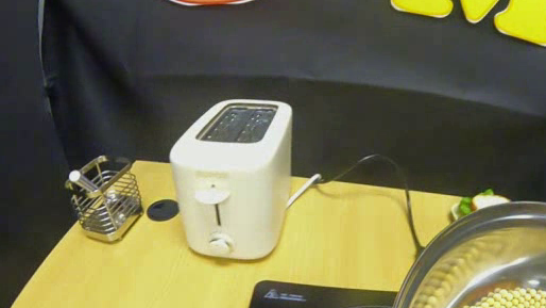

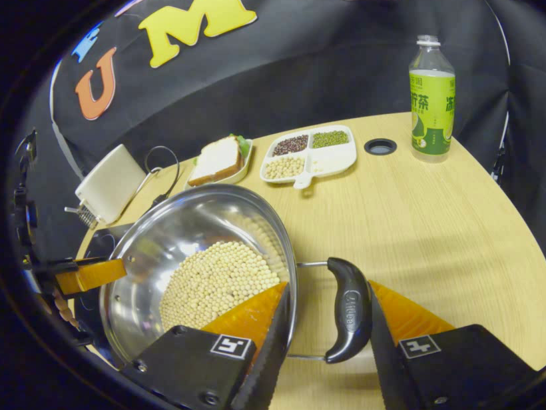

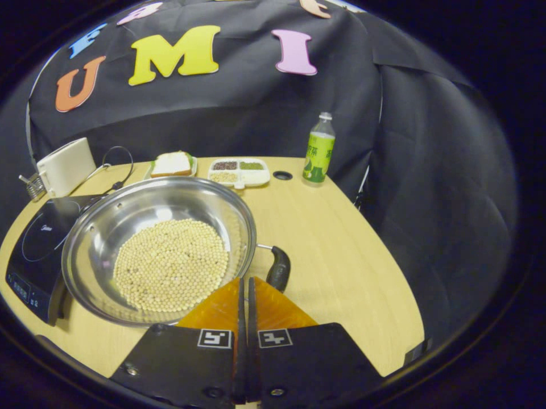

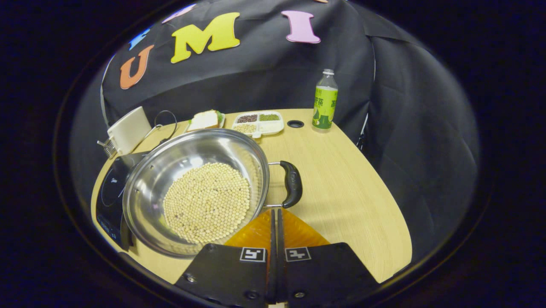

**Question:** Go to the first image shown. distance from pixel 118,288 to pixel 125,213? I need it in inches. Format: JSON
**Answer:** {"value_in": 5.2}

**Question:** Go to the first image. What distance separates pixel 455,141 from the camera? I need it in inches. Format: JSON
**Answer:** {"value_in": 25.0}

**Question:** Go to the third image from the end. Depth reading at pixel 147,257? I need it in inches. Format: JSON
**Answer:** {"value_in": 10.6}

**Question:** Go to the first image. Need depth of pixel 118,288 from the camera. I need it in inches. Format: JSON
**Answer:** {"value_in": 13.7}

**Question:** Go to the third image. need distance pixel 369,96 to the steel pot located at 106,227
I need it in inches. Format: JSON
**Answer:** {"value_in": 43.0}

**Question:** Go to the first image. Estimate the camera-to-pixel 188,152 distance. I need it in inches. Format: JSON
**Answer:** {"value_in": 14.2}

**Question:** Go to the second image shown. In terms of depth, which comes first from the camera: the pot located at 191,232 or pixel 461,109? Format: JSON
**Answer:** {"value": "pot located at 191,232"}

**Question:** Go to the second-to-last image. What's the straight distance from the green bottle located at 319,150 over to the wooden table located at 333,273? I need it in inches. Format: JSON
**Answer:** {"value_in": 11.9}

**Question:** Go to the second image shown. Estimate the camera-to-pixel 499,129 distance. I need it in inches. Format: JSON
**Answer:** {"value_in": 14.7}

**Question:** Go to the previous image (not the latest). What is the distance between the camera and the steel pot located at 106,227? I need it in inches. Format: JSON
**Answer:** {"value_in": 7.9}

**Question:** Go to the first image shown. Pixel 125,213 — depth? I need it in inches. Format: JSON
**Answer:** {"value_in": 17.8}

